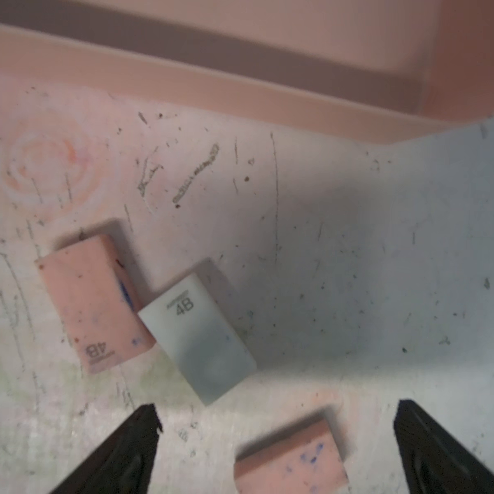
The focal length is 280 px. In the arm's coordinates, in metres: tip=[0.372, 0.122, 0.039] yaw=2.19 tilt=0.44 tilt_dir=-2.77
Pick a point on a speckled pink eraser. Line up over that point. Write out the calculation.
Speckled pink eraser: at (291, 468)
Spot straight below the gripper: (263, 376)
Error right in the picture ≈ 0.011 m
Error up in the picture ≈ -0.034 m
Picture right, in the arm's axes = (cos(yaw), sin(yaw)) = (cos(2.19), sin(2.19)) = (-0.580, 0.814)
Picture up, in the arm's axes = (-sin(yaw), cos(yaw)) = (-0.814, -0.580)
Move = error right × picture right + error up × picture up = 0.011 × (-0.580, 0.814) + (-0.034) × (-0.814, -0.580) = (0.021, 0.029) m
Goal = tip + move = (0.372, 0.122) + (0.021, 0.029) = (0.393, 0.151) m
Length of the move = √(0.021² + 0.029²) = 0.036 m
Lined up already (within 0.02 m)? 0.036 ≥ 0.02, so no
